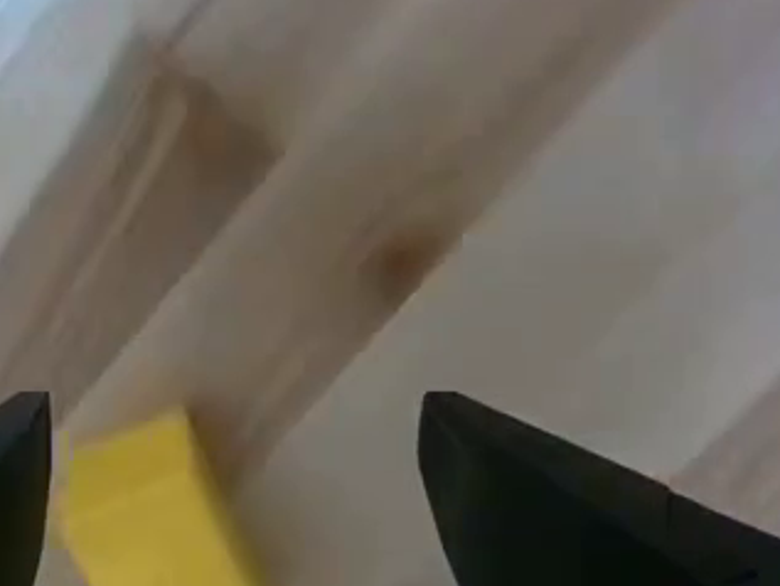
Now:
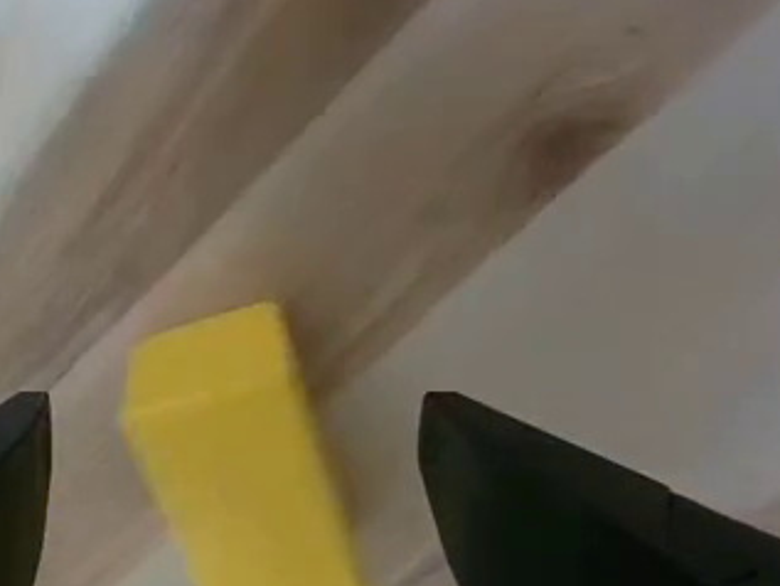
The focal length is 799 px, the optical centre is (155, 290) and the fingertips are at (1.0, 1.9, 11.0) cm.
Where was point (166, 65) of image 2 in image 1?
[70, 226]
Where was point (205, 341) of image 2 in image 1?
[125, 447]
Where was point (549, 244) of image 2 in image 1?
[400, 344]
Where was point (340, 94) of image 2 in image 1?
[214, 239]
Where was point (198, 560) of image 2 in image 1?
out of view
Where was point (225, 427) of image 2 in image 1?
[143, 530]
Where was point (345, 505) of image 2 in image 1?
out of view
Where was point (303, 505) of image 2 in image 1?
out of view
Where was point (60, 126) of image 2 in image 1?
out of view
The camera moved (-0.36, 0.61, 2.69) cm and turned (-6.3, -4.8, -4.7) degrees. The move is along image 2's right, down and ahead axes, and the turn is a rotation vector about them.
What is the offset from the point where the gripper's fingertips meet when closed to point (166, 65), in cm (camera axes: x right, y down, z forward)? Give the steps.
Same point in image 1: (70, 226)
Lens distortion: small
Corrected for the turn = (70, 226) rotated by (6.3, 4.8, 4.7) degrees = (146, 133)
Shift in y = 133 - 65 = 68 px
Pixels from centre = 133 - 290 = -157 px
Depth = (focal length × move down - pixels from centre × move ahead) / shift = (799 × 0.61 - (-157) × 2.69) / 68 = (487.39 - (-422.33)) / 68 = 909.72 / 68 = 13.4 cm
Right of the camera = (x - centre x) × depth / focal length = (166 - 155) × 13.4 / 799 = 0.2 cm
Down from the camera = (y - centre y) × depth / focal length = (65 - 290) × 13.4 / 799 = -3.8 cm
From the fingertips = (right, down, depth) - fingertips = (0.2, -3.8, 13.4) - (1.0, 1.9, 11.0) = (-0.8, -5.7, 2.4) cm
Between the fingers? no
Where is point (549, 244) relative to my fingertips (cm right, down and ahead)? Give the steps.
Same point in image 1: (400, 344)
Lens distortion: small
Corrected for the turn = (400, 344) rotated by (6.3, 4.8, 4.7) degrees = (473, 280)
Shift in x = 473 - 549 = -76 px
Pixels from centre = 473 - 155 = 318 px
Depth = (focal length × move right - pixels from centre × move ahead) / shift = (799 × (-0.36) - 318 × 2.69) / (-76) = (-287.64 - 855.42) / (-76) = -1143.06 / (-76) = 15.0 cm
Right of the camera = (x - centre x) × depth / focal length = (549 - 155) × 15.0 / 799 = 7.4 cm
Down from the camera = (y - centre y) × depth / focal length = (244 - 290) × 15.0 / 799 = -0.9 cm
From the fingertips = (right, down, depth) - fingertips = (7.4, -0.9, 15.0) - (1.0, 1.9, 11.0) = (6.4, -2.8, 4.0) cm
Between the fingers? no
